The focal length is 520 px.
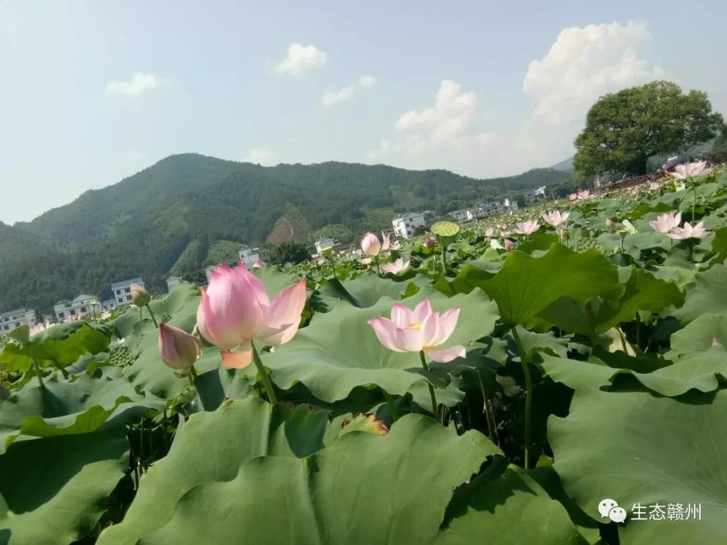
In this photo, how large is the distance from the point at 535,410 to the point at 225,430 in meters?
0.65

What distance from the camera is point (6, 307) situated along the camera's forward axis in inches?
2928

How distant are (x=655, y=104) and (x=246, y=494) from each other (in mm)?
39235

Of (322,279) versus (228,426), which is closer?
(228,426)

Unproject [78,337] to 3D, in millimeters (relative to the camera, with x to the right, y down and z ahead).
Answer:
(-1234, 281, 2260)

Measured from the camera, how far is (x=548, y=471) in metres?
0.77

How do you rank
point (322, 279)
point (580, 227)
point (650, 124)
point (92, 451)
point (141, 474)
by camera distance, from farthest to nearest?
point (650, 124)
point (580, 227)
point (322, 279)
point (141, 474)
point (92, 451)

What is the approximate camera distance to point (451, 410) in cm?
128

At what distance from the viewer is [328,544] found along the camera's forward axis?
2.00 feet

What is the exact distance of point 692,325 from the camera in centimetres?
121

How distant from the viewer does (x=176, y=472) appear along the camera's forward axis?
78 centimetres

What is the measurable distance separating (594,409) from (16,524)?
987mm

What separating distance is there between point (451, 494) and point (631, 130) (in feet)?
125

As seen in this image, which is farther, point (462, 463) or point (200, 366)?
point (200, 366)

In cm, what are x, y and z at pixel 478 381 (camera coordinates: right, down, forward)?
(25, 23, 112)

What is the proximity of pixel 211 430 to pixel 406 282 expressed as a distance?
123 cm

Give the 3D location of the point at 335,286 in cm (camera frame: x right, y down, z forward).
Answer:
(-10, 5, 187)

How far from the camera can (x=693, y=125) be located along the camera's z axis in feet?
109

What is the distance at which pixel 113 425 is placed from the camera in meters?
1.06

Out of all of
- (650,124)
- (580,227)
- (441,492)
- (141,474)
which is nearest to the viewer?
(441,492)

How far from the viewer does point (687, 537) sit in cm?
60

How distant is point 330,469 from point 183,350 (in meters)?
0.48

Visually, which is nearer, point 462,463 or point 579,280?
point 462,463
